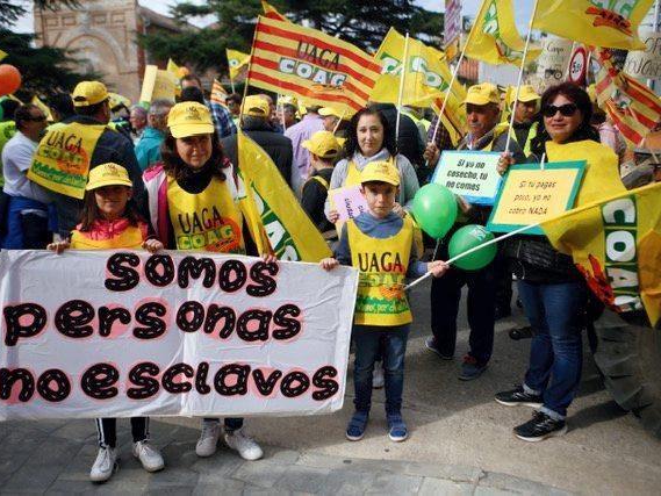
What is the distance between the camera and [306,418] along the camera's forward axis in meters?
3.85

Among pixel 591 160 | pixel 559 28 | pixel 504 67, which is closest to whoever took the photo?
pixel 591 160

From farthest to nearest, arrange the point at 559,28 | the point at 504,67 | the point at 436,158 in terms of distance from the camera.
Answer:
the point at 504,67
the point at 436,158
the point at 559,28

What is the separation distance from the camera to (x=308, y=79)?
4460 mm

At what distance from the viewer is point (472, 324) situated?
451cm

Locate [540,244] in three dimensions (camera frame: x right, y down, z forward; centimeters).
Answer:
(116, -2, 339)

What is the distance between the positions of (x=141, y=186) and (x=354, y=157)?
1412 mm

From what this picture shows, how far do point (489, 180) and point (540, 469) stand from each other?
1707mm

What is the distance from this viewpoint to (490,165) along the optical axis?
12.7 ft

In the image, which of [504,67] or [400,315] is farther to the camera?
[504,67]

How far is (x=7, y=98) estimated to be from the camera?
8.42m

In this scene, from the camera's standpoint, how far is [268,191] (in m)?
3.49

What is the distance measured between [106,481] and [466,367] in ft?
8.36

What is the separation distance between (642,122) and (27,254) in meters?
5.21

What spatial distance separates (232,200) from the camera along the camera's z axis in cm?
345

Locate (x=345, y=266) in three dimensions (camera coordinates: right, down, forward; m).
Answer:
(0.08, 0.10, 3.40)

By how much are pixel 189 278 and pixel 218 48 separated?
2671cm

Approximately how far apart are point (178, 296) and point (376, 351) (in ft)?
3.86

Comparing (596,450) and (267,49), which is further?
(267,49)

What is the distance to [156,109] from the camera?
5.67 metres

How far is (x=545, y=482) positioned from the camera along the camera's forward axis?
3.10 m

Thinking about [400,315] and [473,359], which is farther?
[473,359]

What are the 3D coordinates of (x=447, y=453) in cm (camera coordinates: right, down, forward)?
(65, 114, 343)
